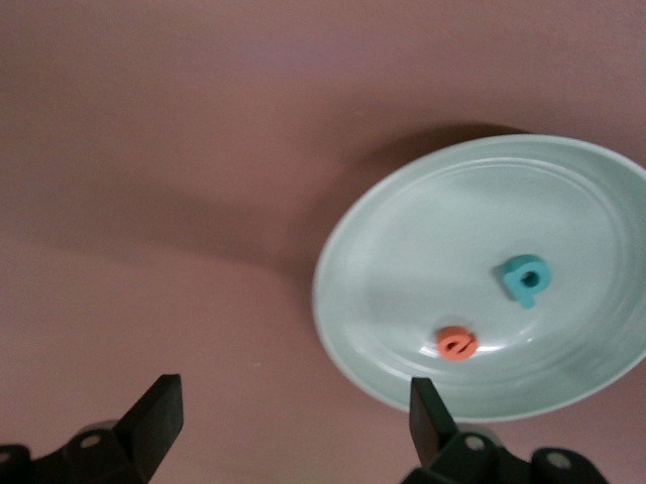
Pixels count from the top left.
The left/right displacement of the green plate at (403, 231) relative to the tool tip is 5.6 cm to the right.
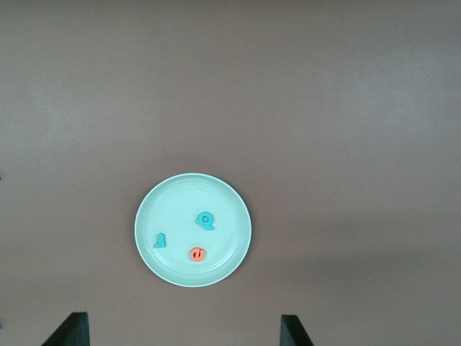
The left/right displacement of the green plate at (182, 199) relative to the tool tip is 3.2 cm to the left.
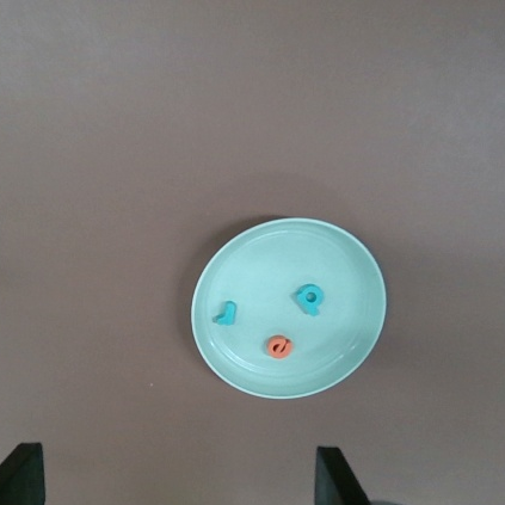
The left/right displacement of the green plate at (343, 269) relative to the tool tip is 14.6 cm to the right.
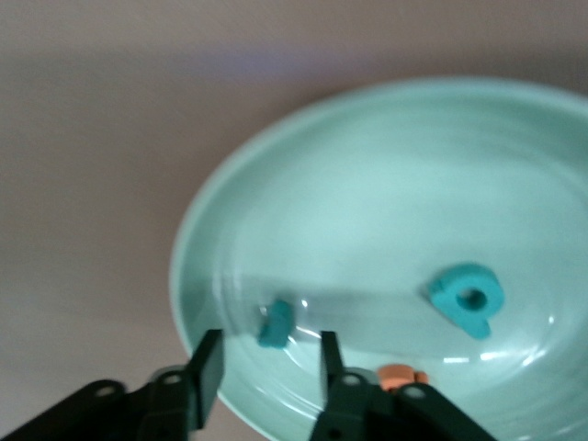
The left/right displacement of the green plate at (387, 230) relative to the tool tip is 4.6 cm to the right.
